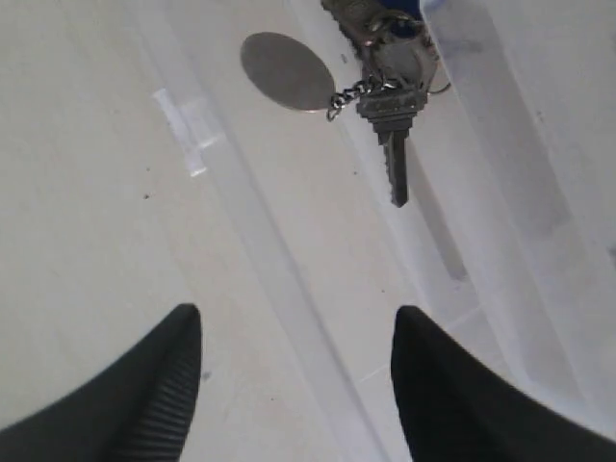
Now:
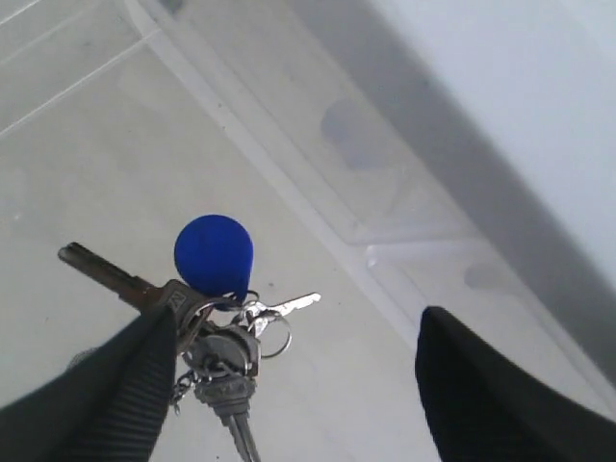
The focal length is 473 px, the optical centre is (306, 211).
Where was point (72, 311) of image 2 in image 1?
[55, 94]
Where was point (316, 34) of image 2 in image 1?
out of view
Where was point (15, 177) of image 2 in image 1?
out of view
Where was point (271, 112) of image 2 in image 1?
out of view
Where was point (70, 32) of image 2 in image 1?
out of view
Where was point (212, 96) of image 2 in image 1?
out of view
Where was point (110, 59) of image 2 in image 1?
out of view
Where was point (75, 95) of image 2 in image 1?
out of view
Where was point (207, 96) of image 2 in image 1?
out of view
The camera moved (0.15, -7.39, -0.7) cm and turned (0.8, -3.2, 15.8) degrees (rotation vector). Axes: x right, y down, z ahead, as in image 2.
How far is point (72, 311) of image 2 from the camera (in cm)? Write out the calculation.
In image 1: (55, 94)
Lens distortion: small
With the camera's turn undone = (55, 94) rotated by (-0.8, 3.2, -15.8) degrees = (68, 171)
Shift in y = 171 - 311 = -140 px
Pixels from centre = 171 - 211 = -40 px
Depth = (focal length × move down - pixels from centre × move ahead) / shift = (473 × (-7.39) - (-40) × (-0.7)) / (-140) = (-3495.47 - 28) / (-140) = -3523.47 / (-140) = 25.2 cm
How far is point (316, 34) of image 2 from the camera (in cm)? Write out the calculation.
In image 1: out of view, so can't triangulate
Estimated depth ≈ 28.9 cm
